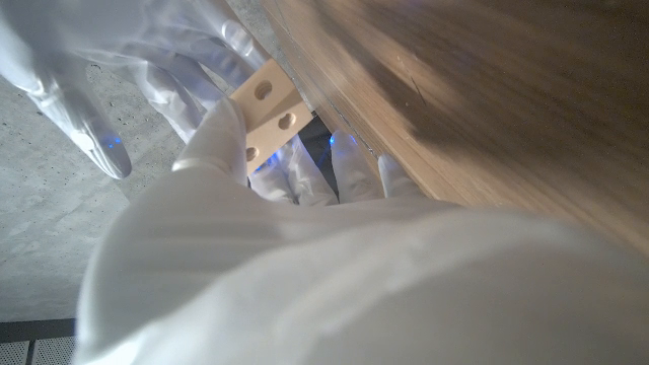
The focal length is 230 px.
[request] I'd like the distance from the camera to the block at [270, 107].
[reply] 11.4 cm
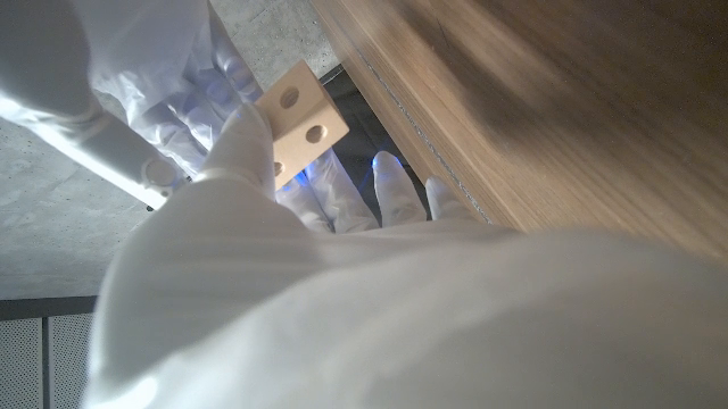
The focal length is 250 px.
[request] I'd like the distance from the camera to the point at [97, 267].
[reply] 110.9 cm
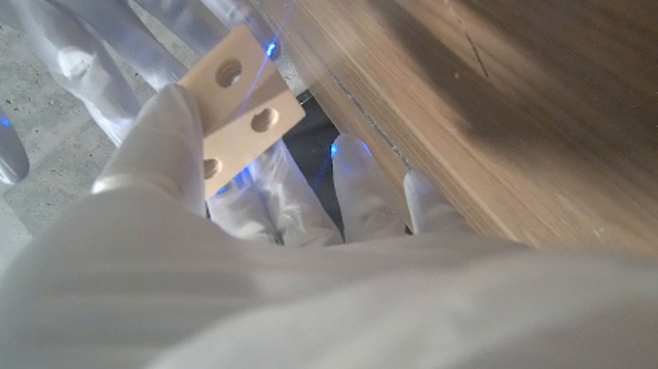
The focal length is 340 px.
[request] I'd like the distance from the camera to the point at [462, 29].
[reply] 16.1 cm
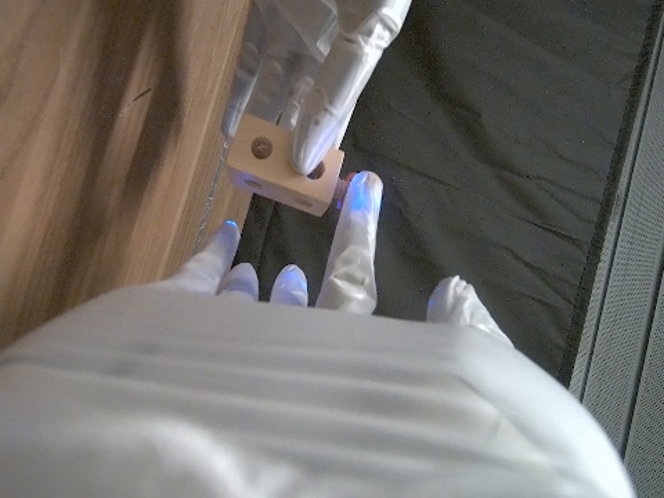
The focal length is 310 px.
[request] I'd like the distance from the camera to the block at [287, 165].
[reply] 15.6 cm
